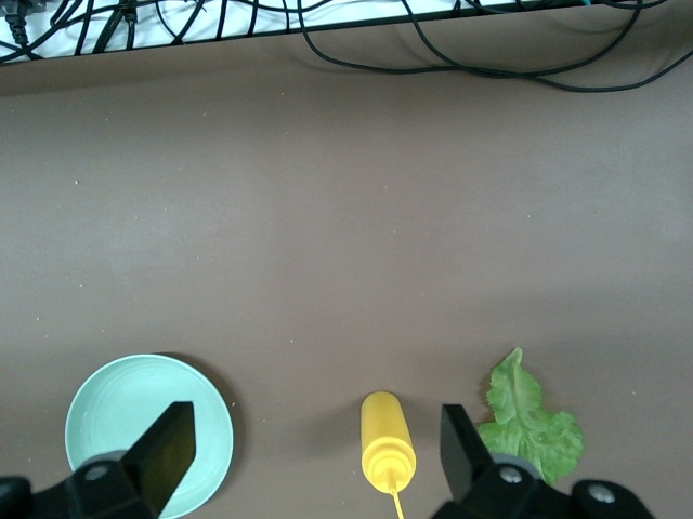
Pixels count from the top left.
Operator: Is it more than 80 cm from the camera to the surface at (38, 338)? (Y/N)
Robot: N.
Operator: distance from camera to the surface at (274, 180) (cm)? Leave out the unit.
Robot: 50.0
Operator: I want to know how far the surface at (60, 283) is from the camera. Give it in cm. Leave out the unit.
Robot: 51.0
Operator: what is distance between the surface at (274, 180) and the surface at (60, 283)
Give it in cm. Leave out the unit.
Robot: 29.4
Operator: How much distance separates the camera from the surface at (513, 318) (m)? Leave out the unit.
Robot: 0.496
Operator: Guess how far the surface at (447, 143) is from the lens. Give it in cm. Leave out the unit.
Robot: 49.3
